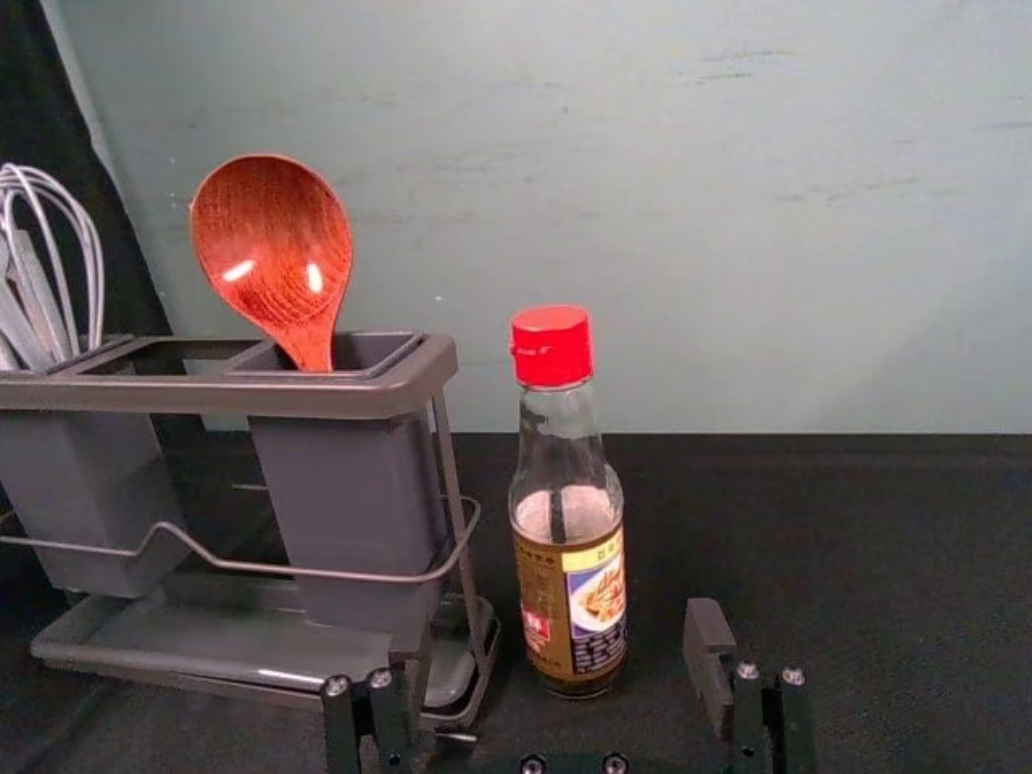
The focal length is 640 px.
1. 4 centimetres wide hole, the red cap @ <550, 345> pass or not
Yes.
